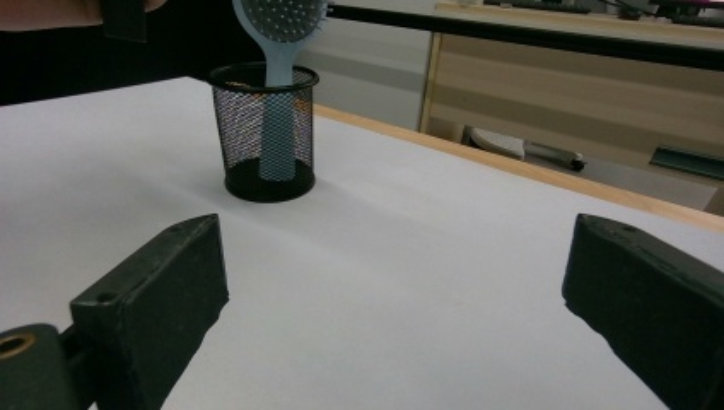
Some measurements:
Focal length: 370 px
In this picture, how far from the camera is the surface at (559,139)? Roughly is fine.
Approx. 4 feet.

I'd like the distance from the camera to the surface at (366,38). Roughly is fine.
Approx. 5 feet.

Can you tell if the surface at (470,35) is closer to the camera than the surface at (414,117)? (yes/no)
Yes.

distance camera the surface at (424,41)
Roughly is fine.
Approx. 5 feet.

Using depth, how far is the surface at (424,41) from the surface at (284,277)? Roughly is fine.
Approx. 4 feet.

